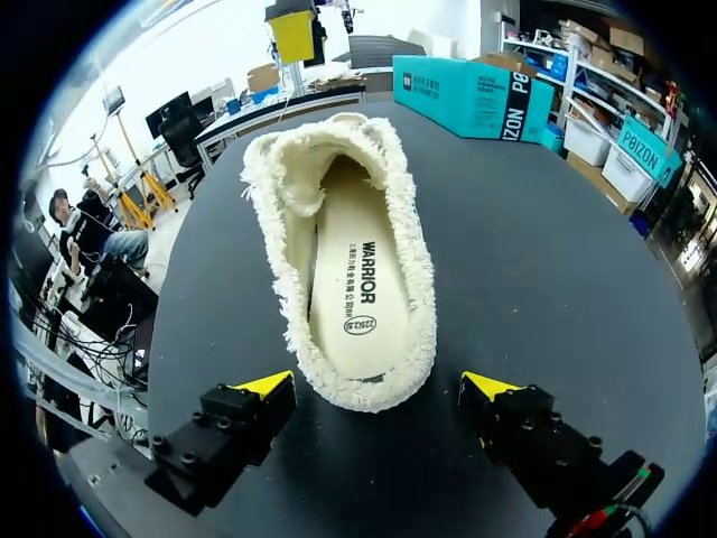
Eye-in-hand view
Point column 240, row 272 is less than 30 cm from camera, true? yes
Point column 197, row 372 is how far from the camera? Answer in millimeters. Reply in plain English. Point column 197, row 372 sits 134 mm from the camera.
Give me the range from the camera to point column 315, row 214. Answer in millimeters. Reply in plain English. The depth of point column 315, row 214 is 152 mm.
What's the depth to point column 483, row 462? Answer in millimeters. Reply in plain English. Relative to the camera, point column 483, row 462 sits at a depth of 96 mm.
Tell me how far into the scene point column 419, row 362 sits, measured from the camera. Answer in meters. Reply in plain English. Looking through the camera, point column 419, row 362 is about 0.09 m away.
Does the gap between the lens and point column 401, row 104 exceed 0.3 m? yes
